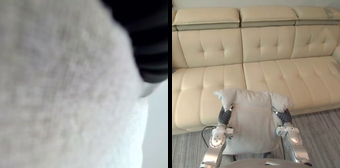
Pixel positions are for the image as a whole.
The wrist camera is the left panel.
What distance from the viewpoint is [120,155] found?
0.215 ft

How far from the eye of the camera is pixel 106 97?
5.6 centimetres

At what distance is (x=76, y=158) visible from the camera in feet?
0.15

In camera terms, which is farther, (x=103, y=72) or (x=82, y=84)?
(x=103, y=72)

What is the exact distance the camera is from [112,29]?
0.234ft

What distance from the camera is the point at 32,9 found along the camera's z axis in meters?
0.06

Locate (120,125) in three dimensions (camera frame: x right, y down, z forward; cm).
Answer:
(2.4, 2.7, 6.7)

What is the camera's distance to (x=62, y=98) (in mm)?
41

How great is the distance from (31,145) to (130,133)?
62mm

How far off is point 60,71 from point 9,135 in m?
0.03

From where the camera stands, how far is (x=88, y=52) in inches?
1.75

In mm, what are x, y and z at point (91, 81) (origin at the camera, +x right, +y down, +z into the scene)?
(3, -1, 48)

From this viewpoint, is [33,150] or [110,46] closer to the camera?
[33,150]

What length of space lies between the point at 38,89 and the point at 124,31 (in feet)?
0.21

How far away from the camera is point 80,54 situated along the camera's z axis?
4.2 cm
